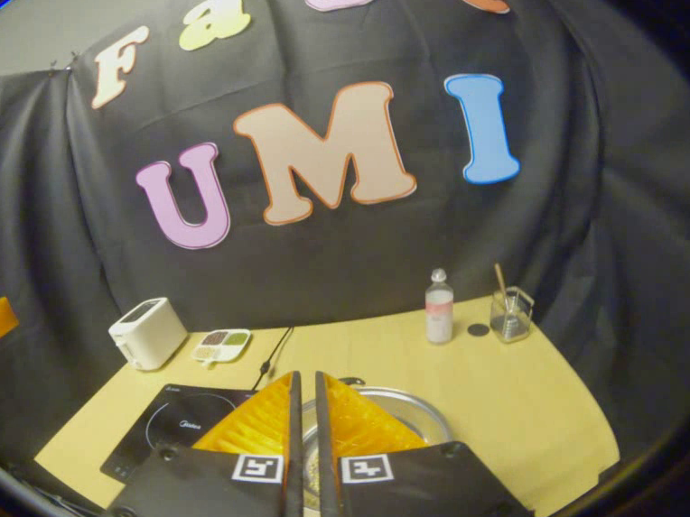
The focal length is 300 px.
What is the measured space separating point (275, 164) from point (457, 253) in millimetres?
529

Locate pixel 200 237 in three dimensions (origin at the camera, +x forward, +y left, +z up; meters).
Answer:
(0.687, 0.377, 0.061)

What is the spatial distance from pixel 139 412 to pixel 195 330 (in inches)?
14.84

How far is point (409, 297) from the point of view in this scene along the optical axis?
78.4 cm

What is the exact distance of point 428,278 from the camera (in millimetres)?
765

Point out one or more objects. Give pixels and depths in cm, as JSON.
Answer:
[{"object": "toaster", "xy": [147, 333], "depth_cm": 59.5}, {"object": "pot", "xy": [410, 410], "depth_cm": 40.2}, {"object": "cooktop", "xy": [175, 430], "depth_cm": 35.7}, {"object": "divided dish", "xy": [222, 346], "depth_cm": 70.8}, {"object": "bottle", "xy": [440, 308], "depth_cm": 60.8}]

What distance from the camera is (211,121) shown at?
1.891 feet

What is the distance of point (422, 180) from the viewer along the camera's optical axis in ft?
2.164

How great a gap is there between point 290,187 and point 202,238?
278mm

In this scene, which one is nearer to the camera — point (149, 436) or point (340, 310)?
point (149, 436)

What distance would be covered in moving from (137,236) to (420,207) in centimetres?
76.4

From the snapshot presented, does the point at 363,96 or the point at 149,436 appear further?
the point at 363,96

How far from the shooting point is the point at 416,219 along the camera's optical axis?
699mm

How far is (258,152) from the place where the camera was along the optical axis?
619 mm

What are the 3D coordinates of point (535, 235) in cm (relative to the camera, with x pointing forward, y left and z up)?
(69.9, -54.7, 6.9)

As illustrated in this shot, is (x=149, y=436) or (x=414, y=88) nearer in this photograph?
(x=149, y=436)

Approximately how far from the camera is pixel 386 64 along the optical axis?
0.544m

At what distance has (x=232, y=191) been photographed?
0.651m
